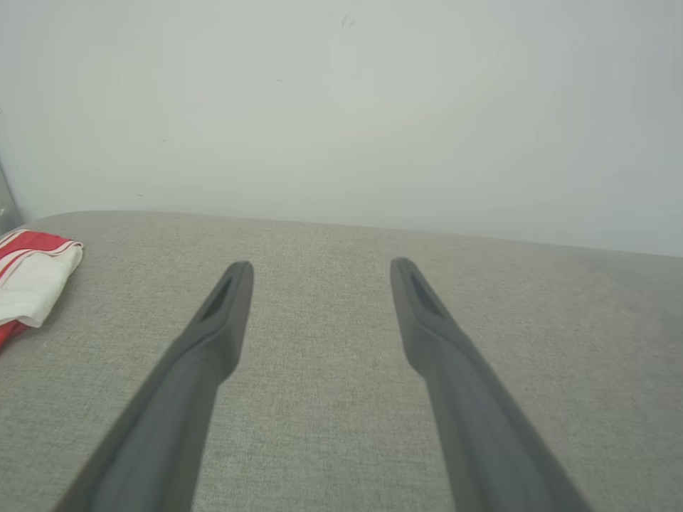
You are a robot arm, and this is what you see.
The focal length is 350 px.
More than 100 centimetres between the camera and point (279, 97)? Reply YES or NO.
NO
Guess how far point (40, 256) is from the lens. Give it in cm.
Somewhere near 31.4 centimetres.
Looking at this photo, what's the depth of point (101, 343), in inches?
The camera is 10.1 inches from point (101, 343).
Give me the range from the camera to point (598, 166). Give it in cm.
62.4 centimetres or so.
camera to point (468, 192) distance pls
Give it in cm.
It's 65.4 centimetres away.
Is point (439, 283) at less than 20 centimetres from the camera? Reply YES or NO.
NO
